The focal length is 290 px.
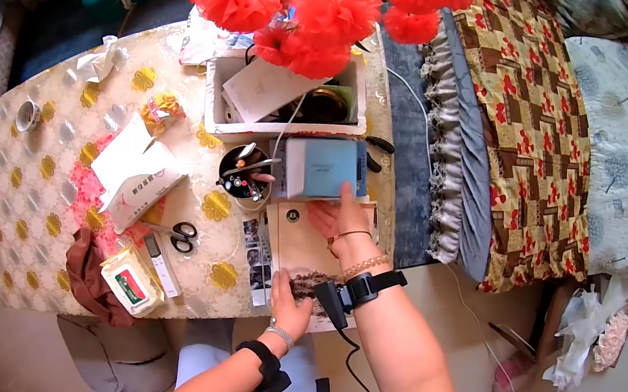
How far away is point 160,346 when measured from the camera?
2.860ft

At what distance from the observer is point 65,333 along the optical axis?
2.565 ft

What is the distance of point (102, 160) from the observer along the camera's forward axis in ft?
1.678

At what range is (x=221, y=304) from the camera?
0.588 metres

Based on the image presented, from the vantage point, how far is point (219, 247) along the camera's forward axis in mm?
577

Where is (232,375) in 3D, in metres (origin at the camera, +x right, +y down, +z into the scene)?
(-0.100, 0.222, 0.292)

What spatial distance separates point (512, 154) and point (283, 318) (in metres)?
0.760

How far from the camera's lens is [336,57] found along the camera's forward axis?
0.995ft

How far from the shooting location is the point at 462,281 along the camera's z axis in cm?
121.1

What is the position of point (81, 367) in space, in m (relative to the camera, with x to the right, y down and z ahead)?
(-1.086, 0.768, 0.803)

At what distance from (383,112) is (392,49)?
0.653m

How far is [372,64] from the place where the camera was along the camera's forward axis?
59.8cm

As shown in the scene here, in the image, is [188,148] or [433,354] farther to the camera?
[188,148]

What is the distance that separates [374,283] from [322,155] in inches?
8.51

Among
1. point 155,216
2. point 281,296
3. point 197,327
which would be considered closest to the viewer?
point 281,296

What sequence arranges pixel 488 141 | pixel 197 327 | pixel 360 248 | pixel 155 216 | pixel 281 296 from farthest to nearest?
pixel 197 327, pixel 488 141, pixel 155 216, pixel 281 296, pixel 360 248

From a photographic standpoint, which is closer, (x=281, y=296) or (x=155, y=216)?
(x=281, y=296)

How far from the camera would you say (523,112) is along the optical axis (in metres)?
0.684

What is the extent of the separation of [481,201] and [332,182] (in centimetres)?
56.0

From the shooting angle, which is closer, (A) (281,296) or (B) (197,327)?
(A) (281,296)

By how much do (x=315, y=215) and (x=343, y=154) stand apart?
111 millimetres

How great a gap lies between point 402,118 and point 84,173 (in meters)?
1.087

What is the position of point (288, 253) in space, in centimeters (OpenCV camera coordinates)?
(-5.1, 11.2, 55.0)
